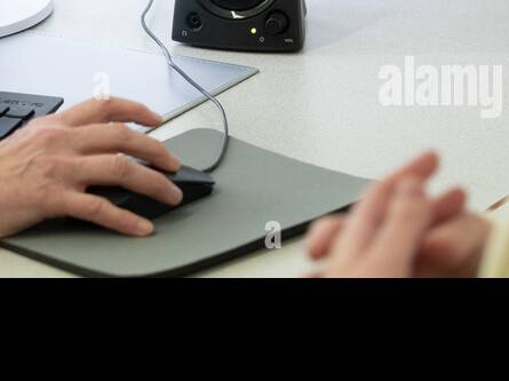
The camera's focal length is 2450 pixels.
<question>The cable at x=152, y=4 to the computer mouse at x=153, y=207, how far?</question>
<answer>Approx. 40 cm.</answer>
<question>Depth reading at the computer mouse?</question>
<answer>Approx. 156 cm.</answer>
<question>The cable at x=152, y=4 — depth?</question>
<answer>Approx. 195 cm.</answer>
